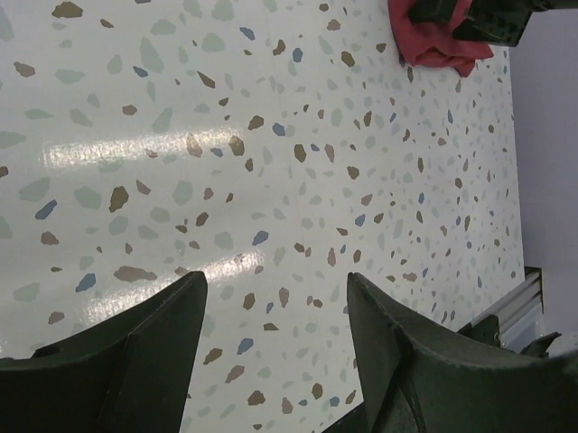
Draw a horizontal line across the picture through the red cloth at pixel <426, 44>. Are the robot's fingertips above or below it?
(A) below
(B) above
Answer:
A
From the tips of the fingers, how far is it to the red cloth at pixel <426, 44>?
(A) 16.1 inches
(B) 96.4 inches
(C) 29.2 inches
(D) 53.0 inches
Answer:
A
